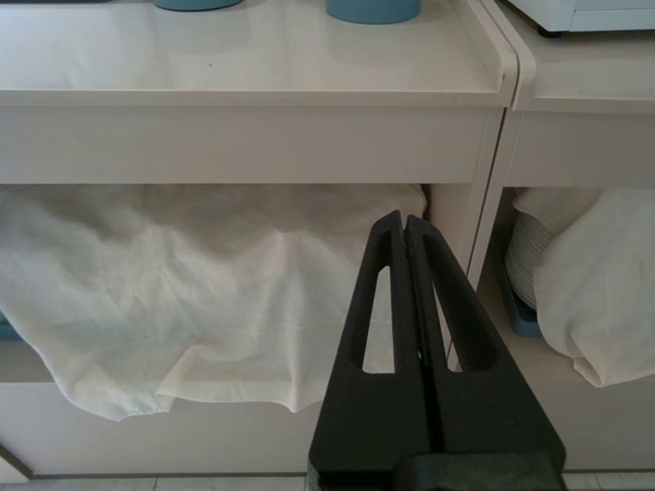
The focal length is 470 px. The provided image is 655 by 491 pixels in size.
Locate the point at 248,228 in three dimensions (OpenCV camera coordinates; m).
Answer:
(-0.118, -0.026, 0.729)

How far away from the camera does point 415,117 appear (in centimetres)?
43.9

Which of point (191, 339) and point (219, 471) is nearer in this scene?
point (191, 339)

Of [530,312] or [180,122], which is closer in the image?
[180,122]

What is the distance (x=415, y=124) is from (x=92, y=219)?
0.57 meters

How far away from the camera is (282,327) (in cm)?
74.4

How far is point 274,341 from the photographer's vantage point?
754 millimetres

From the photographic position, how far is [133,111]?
44.9 cm

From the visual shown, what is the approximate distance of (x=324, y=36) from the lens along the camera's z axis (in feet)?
1.74

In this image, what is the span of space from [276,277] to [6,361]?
491 millimetres

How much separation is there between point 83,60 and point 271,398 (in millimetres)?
534

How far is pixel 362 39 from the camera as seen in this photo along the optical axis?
0.52 meters

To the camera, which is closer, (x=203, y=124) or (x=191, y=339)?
(x=203, y=124)

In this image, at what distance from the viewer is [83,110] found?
0.45 metres

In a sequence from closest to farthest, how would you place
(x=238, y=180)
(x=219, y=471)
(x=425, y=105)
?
(x=425, y=105)
(x=238, y=180)
(x=219, y=471)

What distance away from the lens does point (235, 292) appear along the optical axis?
2.430 feet

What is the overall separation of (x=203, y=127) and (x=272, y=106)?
7.2cm

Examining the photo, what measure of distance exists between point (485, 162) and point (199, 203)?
1.516ft

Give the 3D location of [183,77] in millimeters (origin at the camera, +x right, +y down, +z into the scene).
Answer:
(-134, -158, 453)

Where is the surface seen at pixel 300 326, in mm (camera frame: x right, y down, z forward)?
(-41, 124, 740)

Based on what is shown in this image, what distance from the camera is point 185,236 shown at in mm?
722

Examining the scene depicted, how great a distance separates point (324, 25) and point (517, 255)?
1.647 feet

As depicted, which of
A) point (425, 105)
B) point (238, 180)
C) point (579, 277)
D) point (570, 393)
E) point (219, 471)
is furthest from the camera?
point (219, 471)
